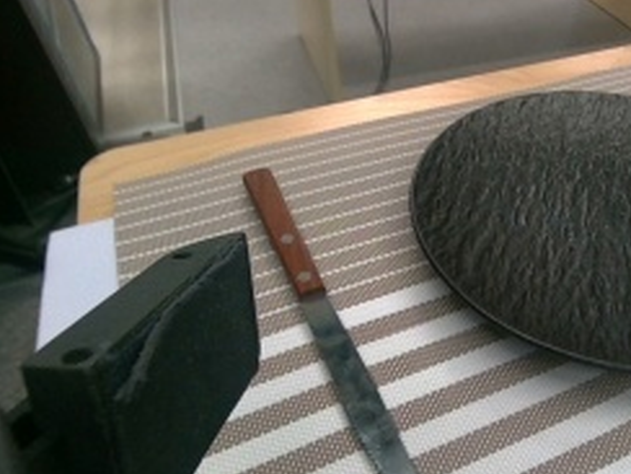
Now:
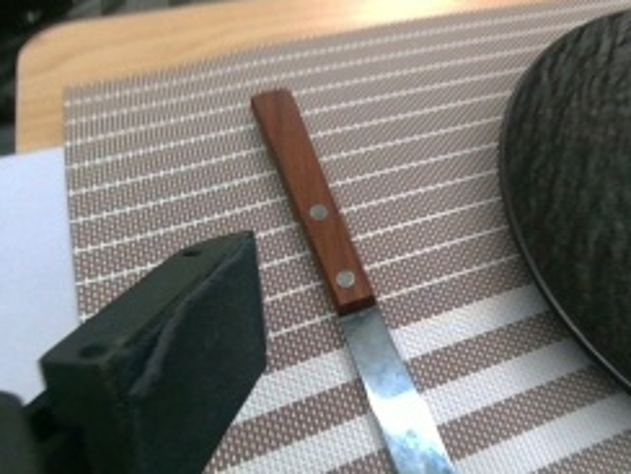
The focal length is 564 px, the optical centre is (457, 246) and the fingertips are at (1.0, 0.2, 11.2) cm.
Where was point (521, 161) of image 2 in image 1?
[426, 195]
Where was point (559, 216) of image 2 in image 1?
[454, 227]
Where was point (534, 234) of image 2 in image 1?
[432, 236]
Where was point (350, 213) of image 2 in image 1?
[311, 243]
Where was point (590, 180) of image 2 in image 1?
[480, 206]
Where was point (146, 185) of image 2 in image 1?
[169, 236]
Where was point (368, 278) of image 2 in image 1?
[321, 278]
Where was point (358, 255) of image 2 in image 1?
[315, 265]
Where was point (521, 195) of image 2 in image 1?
[424, 214]
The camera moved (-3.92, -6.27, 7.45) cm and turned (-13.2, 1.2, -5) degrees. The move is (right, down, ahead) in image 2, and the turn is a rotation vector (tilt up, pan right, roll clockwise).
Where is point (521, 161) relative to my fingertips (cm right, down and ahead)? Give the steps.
In image 1: (426, 195)
Lens distortion: small
Corrected for the turn = (426, 195) rotated by (13.2, -1.2, 5) degrees = (423, 56)
Disparity in y = 56 - 161 = -105 px
Pixels from centre = 56 - 246 = -190 px
Depth = (focal length × move down - pixels from centre × move ahead) / disparity = (564 × (-6.27) - (-190) × 7.45) / (-105) = (-3536.28 - (-1415.5)) / (-105) = -2120.78 / (-105) = 20.2 cm
Right of the camera = (x - centre x) × depth / focal length = (521 - 457) × 20.2 / 564 = 2.3 cm
Down from the camera = (y - centre y) × depth / focal length = (161 - 246) × 20.2 / 564 = -3.0 cm
Offset = (right, down, depth) - fingertips = (2.3, -3.0, 20.2) - (1.0, 0.2, 11.2) = (1.3, -3.2, 9.0) cm
Between the fingers? no
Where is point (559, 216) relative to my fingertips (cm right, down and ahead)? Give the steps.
In image 1: (454, 227)
Lens distortion: small
Corrected for the turn = (454, 227) rotated by (13.2, -1.2, 5) degrees = (449, 93)
Disparity in y = 93 - 216 = -123 px
Pixels from centre = 93 - 246 = -153 px
Depth = (focal length × move down - pixels from centre × move ahead) / disparity = (564 × (-6.27) - (-153) × 7.45) / (-123) = (-3536.28 - (-1139.85)) / (-123) = -2396.43 / (-123) = 19.5 cm
Right of the camera = (x - centre x) × depth / focal length = (559 - 457) × 19.5 / 564 = 3.5 cm
Down from the camera = (y - centre y) × depth / focal length = (216 - 246) × 19.5 / 564 = -1.0 cm
Offset = (right, down, depth) - fingertips = (3.5, -1.0, 19.5) - (1.0, 0.2, 11.2) = (2.5, -1.2, 8.3) cm
Between the fingers? no
